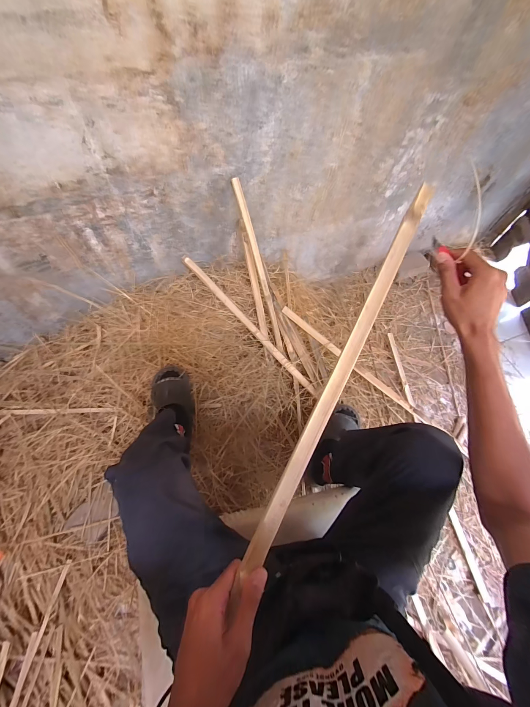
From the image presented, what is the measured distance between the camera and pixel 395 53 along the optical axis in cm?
62.1

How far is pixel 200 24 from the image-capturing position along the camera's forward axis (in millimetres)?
478

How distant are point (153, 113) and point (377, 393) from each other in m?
1.056

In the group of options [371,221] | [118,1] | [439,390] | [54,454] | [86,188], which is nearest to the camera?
[118,1]

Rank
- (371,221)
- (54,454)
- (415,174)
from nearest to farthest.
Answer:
1. (54,454)
2. (415,174)
3. (371,221)

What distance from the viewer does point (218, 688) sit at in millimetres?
249

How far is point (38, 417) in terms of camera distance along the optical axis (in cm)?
89.3

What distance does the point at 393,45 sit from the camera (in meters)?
0.605

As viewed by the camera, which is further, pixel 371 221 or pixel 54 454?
pixel 371 221

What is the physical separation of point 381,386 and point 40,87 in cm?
114.1

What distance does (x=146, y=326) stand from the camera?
894 millimetres

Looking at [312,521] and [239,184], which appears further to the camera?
[239,184]

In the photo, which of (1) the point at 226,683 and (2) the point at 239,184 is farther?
(2) the point at 239,184

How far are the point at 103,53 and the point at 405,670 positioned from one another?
3.234 feet

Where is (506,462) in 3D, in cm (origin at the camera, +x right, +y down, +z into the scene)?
(33.4, 15.2, 35.8)

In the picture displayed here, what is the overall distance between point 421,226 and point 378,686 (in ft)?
4.870

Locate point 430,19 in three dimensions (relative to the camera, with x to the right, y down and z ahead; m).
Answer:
(0.380, -0.766, 0.592)

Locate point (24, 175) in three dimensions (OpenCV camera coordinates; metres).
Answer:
(-0.529, -0.391, 0.567)

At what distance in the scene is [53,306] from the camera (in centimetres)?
84.6

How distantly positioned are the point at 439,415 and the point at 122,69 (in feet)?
4.396

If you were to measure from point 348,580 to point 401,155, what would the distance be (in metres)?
1.145

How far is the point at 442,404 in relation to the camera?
1028mm

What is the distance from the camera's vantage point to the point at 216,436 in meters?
0.897
